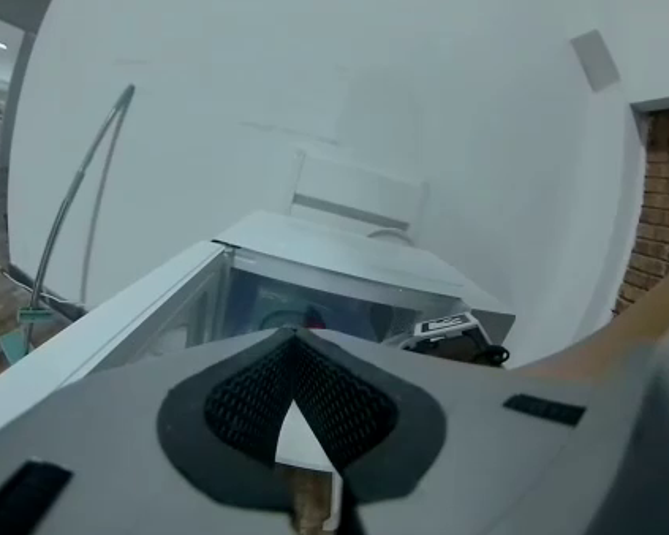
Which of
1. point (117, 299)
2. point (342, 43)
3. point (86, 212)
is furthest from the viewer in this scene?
point (86, 212)

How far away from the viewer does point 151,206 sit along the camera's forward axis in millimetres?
541

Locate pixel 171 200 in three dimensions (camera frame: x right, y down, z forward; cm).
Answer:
(-44.7, -17.1, 54.2)

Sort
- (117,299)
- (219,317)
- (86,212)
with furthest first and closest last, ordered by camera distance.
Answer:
(86,212) → (219,317) → (117,299)

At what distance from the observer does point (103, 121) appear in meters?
0.424

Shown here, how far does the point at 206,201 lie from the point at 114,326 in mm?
539

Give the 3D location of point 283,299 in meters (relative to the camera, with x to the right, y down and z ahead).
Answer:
(-0.119, 0.080, 0.571)

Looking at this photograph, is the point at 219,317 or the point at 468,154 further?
the point at 468,154

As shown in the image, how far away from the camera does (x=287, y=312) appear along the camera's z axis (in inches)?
21.22

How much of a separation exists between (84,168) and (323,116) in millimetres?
696

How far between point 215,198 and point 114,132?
0.406 m

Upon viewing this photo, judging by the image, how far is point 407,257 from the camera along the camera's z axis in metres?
0.486

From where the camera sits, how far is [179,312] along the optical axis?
17.9 cm

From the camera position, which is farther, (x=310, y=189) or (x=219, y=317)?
(x=310, y=189)

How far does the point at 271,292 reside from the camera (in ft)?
1.909

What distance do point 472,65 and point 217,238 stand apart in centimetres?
80.7

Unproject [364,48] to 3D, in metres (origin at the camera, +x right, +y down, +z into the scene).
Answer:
(0.105, -0.559, 0.466)

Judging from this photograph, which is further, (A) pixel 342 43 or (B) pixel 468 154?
(B) pixel 468 154

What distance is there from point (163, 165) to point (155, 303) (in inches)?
22.91

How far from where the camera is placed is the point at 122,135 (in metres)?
0.454

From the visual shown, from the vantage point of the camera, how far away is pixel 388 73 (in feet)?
1.629

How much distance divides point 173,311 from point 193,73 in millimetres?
656

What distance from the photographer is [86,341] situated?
0.088m
